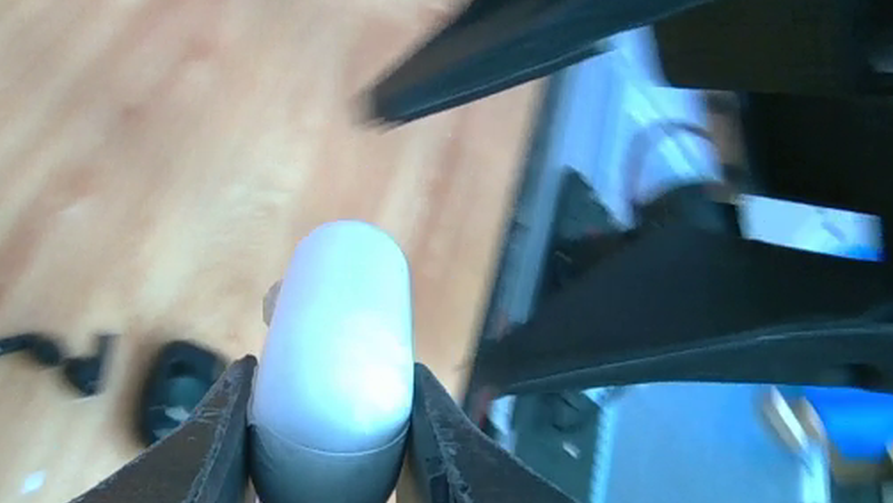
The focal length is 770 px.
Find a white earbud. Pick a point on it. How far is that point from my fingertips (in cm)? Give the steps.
Where the fingertips would meet: at (329, 376), depth ≈ 14.9 cm
White earbud: at (331, 395), depth ≈ 10.8 cm
Ahead = object depth − fingertip depth = 10.8 − 14.9 = -4.1 cm
Right of the fingertips ≈ 0.1 cm
Down from the fingertips ≈ -0.2 cm
Distance = √(ahead² + right² + down²) = √((-4.1)² + 0.1² + (-0.2)²) = 4.1 cm
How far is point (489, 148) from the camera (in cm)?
57.5
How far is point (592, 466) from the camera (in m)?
0.56
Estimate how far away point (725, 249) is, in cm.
18.8
